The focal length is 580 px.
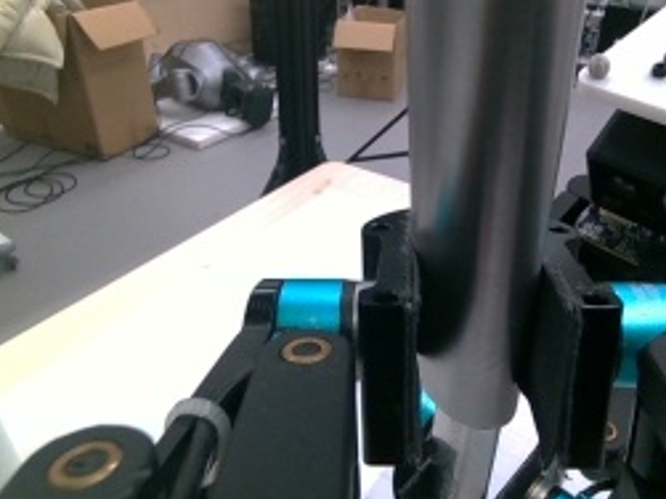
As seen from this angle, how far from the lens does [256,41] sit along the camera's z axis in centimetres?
303.3

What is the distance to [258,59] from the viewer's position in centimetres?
306.7

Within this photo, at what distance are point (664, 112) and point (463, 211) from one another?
0.081m

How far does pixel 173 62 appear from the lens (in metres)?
2.425

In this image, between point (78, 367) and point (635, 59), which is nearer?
point (635, 59)

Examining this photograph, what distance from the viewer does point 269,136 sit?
237.5 centimetres

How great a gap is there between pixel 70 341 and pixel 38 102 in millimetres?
1927

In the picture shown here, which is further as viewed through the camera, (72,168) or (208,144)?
(208,144)

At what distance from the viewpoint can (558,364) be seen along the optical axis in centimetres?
7.8

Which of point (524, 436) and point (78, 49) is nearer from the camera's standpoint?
point (524, 436)

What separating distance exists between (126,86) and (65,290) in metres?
0.894

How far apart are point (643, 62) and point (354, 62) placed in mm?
2643

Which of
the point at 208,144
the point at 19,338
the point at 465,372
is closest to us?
the point at 465,372

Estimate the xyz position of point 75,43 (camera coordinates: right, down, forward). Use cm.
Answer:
(-80.4, -65.2, 191.8)

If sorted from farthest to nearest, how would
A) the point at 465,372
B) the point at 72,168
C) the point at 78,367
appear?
the point at 72,168 > the point at 78,367 > the point at 465,372

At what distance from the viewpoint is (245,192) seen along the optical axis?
1982 millimetres

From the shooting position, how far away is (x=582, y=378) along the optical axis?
75mm

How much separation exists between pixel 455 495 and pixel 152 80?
251.0 cm

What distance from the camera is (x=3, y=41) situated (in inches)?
71.16

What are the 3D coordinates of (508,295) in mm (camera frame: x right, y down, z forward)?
(26, 7, 84)

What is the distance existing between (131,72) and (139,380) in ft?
6.274

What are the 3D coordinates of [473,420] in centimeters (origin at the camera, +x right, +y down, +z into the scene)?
(2.5, 3.0, 9.9)

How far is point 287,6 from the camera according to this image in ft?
4.176
